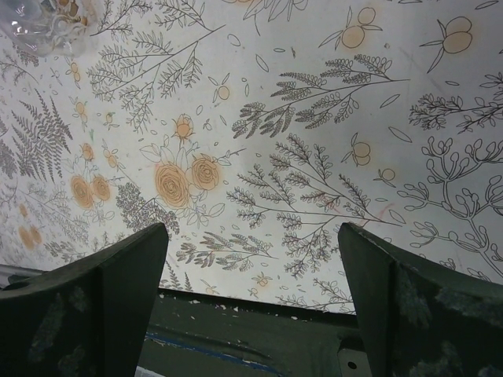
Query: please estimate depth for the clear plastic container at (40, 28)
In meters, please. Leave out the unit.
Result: 0.216
